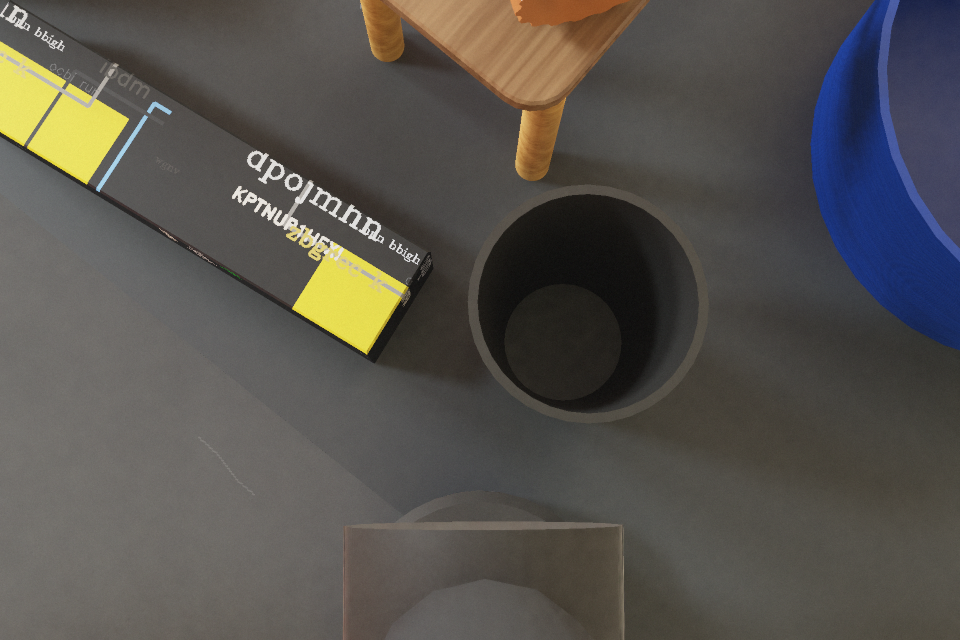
point (910, 156) camera range	518 millimetres.
the cup at (588, 303) depth from viewpoint	510 millimetres.
point (225, 368) depth from viewpoint	510 millimetres.
depth of point (497, 211)	518 millimetres.
point (705, 249) distance from the cup at (588, 303)	52 millimetres.
distance from camera to point (541, 244)	448 millimetres.
sensor-to-point (705, 249) distance	517 millimetres.
depth to point (905, 526)	504 millimetres.
